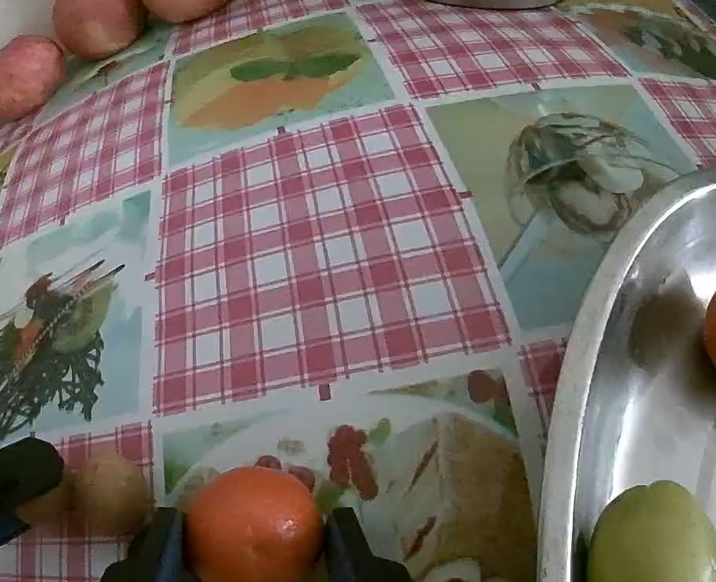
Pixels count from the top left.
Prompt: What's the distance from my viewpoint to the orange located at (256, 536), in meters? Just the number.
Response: 0.10

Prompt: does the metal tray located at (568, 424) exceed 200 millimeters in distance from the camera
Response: no

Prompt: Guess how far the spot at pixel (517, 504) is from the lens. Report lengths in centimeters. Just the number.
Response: 12

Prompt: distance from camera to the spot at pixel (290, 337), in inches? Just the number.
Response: 6

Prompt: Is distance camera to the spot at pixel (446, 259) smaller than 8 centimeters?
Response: no

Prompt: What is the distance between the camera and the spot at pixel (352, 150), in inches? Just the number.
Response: 8

